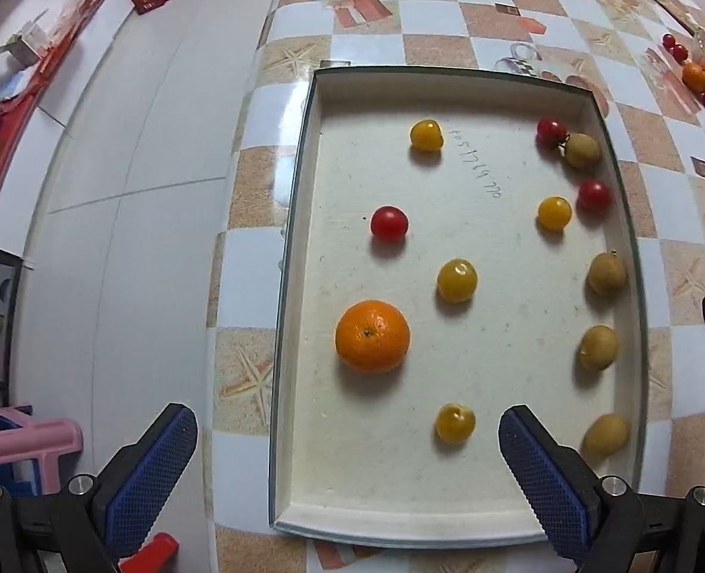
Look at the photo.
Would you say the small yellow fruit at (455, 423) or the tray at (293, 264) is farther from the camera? the tray
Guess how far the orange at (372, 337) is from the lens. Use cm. about 17.8 cm
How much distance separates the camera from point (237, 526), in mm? about 190 mm
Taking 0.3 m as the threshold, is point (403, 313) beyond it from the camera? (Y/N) N
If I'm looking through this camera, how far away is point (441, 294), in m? about 0.202 m
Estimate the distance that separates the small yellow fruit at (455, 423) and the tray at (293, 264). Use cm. about 12.3 cm
